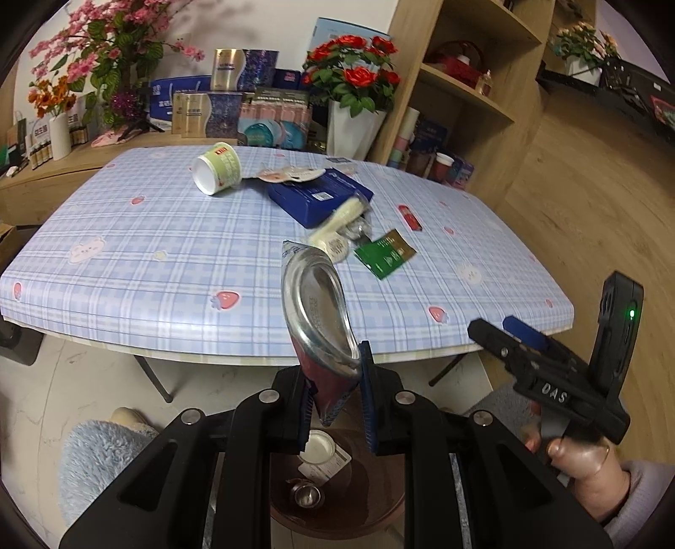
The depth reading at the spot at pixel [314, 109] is 78.2cm.
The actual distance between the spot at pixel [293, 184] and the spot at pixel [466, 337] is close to 34.6cm.
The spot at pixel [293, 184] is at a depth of 39.4cm.
